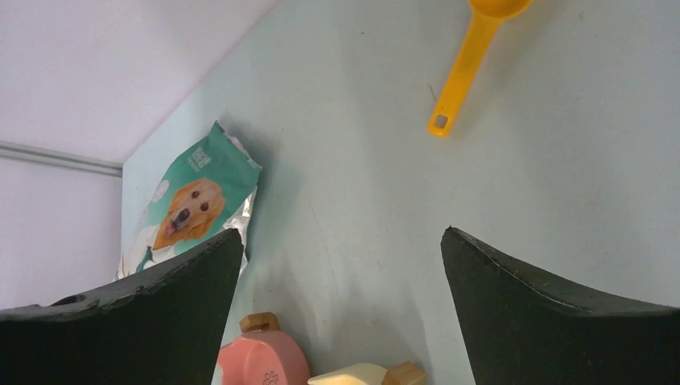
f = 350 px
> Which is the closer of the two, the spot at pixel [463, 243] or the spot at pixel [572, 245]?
the spot at pixel [463, 243]
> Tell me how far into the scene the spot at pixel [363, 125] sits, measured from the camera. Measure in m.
0.423m
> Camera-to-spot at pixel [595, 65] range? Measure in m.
0.278m
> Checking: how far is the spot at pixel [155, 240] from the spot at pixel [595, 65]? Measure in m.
0.554m
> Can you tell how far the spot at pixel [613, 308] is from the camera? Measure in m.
0.063m
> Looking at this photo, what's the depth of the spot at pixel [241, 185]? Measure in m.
0.479m
